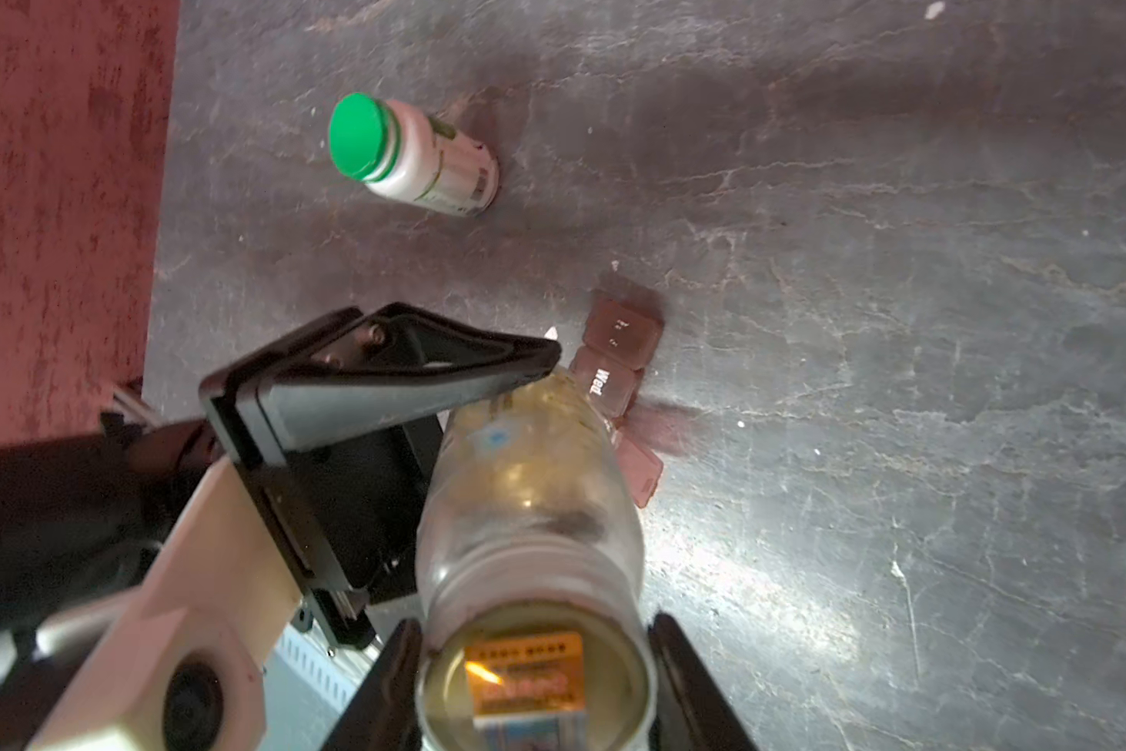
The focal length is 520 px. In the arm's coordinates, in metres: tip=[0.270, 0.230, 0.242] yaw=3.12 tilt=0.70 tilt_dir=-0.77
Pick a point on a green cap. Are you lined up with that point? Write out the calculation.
Green cap: at (359, 137)
Going straight down, the gripper lands at: (519, 653)
Gap right in the picture ≈ -0.166 m
Gap up in the picture ≈ 0.155 m
Picture right, in the arm's axes = (cos(yaw), sin(yaw)) = (cos(3.12), sin(3.12)) = (-1.000, 0.022)
Picture up, in the arm's axes = (-sin(yaw), cos(yaw)) = (-0.022, -1.000)
Move = gap right × picture right + gap up × picture up = -0.166 × (-1.000, 0.022) + 0.155 × (-0.022, -1.000) = (0.163, -0.159) m
New position = tip + move = (0.270, 0.230) + (0.163, -0.159) = (0.433, 0.071) m
Length of the move = √(0.163² + (-0.159)²) = 0.228 m
Lined up (within 0.02 m)? 0.228 ≥ 0.02, so no
